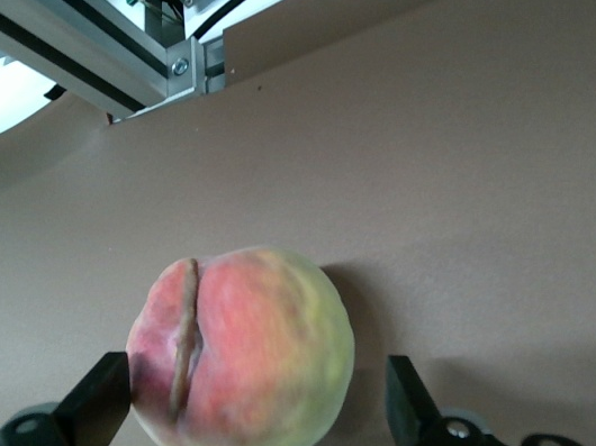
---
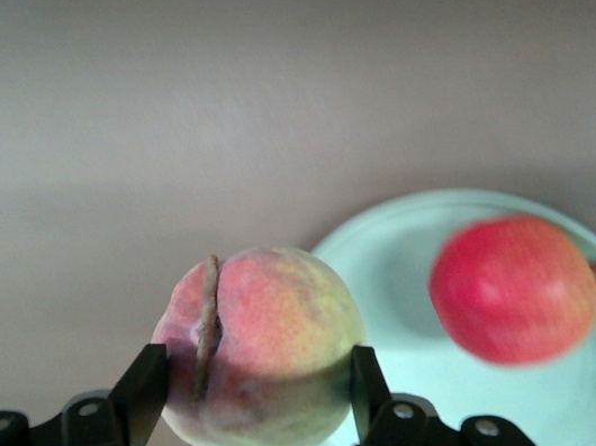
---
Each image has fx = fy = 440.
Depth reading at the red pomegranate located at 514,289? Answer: The depth is 0.206 meters.
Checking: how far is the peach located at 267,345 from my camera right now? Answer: Approximately 0.142 meters.
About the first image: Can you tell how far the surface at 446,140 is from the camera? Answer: It's about 0.192 meters away.
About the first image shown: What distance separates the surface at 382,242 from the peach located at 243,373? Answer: About 0.087 meters, straight-line.
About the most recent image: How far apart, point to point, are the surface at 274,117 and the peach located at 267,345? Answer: Looks like 0.185 meters.
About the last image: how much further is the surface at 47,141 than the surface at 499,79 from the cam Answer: The gap is 0.070 meters.
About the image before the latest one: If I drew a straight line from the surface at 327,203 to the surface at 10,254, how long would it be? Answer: Looks like 0.237 meters.
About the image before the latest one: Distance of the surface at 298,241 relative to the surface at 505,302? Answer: Around 0.092 meters, point to point.
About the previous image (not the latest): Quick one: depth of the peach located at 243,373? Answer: It's about 0.136 meters away.
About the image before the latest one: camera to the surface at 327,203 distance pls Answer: Looks like 0.208 meters.
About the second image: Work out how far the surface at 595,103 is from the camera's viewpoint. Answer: The surface at 595,103 sits about 0.251 meters away.
